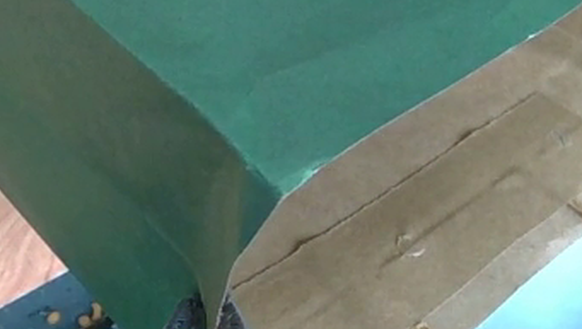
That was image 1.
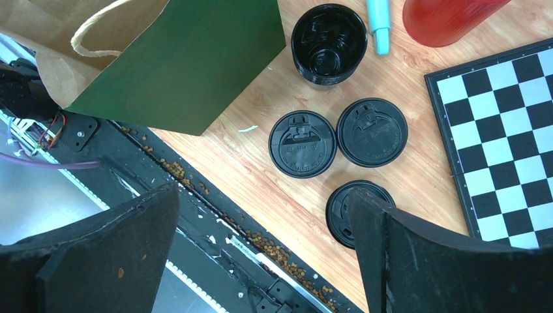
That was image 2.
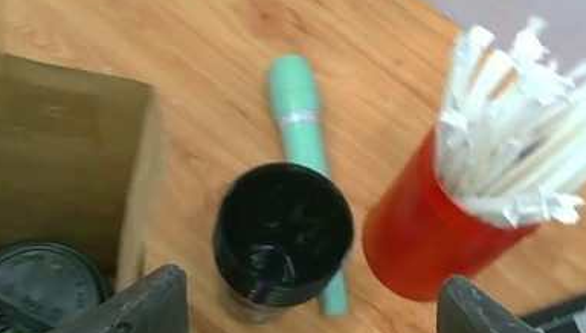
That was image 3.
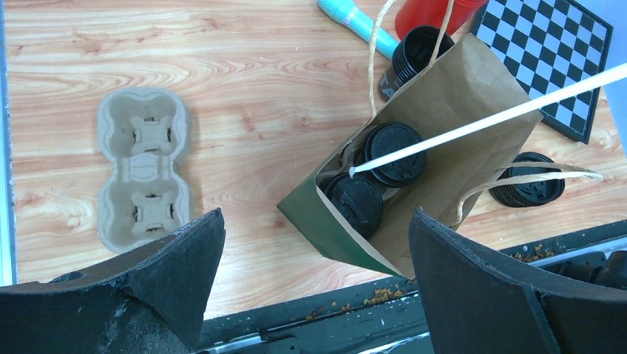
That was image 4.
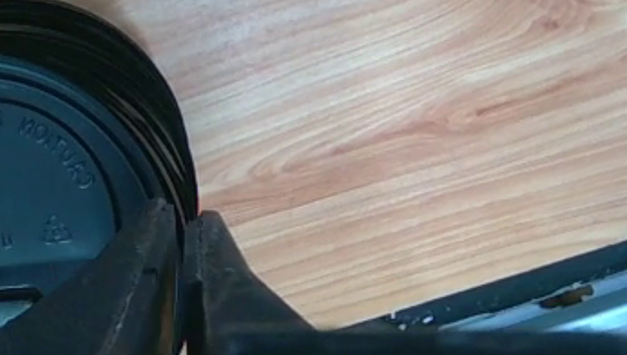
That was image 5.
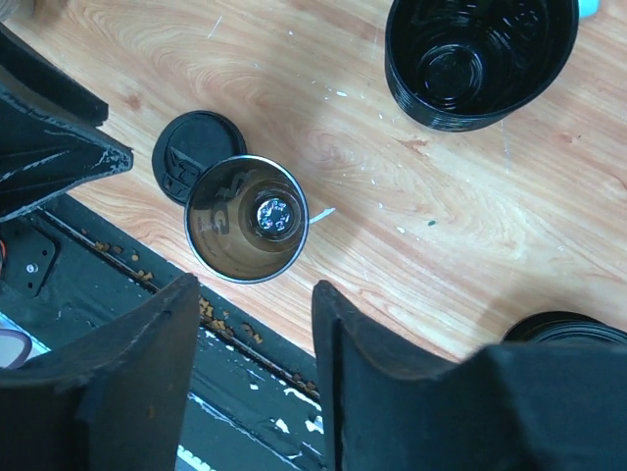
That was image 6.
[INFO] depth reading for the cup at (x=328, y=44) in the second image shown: 0.407m
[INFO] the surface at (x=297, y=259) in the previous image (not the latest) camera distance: 0.276m
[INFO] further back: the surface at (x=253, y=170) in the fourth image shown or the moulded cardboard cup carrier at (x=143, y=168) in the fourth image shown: the surface at (x=253, y=170) in the fourth image shown
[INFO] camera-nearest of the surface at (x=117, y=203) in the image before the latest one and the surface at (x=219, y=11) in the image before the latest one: the surface at (x=117, y=203) in the image before the latest one
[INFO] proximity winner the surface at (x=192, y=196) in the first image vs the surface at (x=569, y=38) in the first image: the surface at (x=192, y=196) in the first image
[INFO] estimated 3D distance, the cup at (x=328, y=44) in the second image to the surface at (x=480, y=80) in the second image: 0.233m
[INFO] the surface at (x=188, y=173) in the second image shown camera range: 0.501m
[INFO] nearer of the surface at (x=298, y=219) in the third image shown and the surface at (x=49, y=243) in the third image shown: the surface at (x=49, y=243) in the third image shown
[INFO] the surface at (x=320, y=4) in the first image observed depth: 0.117m
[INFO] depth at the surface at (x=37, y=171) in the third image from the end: 0.435m
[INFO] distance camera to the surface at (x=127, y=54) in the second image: 0.209m
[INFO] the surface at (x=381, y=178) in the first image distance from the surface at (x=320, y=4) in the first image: 0.135m
